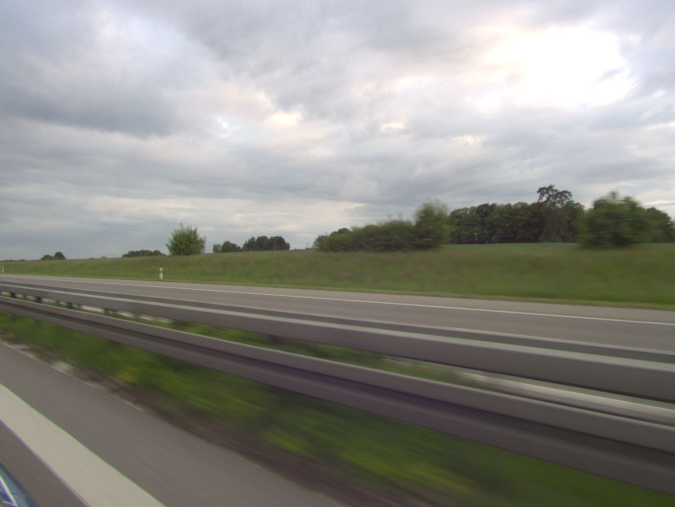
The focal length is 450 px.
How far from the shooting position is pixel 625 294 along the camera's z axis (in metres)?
16.8

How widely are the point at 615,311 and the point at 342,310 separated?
8.71 metres

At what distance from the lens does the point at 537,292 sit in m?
19.2

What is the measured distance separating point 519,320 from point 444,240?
74.5ft

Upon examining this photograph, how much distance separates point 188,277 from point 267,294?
21034 millimetres

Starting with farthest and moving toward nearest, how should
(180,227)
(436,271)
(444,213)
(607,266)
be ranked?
(180,227) → (444,213) → (436,271) → (607,266)

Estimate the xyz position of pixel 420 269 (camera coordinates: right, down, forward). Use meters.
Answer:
(5.30, 0.97, 28.24)

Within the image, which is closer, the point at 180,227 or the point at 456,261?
the point at 456,261

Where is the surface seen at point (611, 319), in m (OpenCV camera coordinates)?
(7.64, 1.77, 12.21)

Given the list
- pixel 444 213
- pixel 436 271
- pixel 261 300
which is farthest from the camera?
pixel 444 213

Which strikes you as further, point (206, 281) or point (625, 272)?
point (206, 281)

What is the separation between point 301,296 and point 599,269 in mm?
14494

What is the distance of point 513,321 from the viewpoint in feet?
39.8

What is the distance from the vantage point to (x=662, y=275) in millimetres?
19197

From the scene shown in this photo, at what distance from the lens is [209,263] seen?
150ft

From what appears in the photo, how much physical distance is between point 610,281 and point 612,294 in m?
3.02

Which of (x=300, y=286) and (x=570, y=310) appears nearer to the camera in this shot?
(x=570, y=310)

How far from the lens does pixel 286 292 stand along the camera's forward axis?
23.9m

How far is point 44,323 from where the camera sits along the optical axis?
1126 cm

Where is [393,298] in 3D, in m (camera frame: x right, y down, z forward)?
(2.45, 1.92, 19.47)

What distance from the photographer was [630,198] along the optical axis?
25927 millimetres

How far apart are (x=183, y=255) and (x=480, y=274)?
4293cm

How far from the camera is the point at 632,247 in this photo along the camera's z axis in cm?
2490
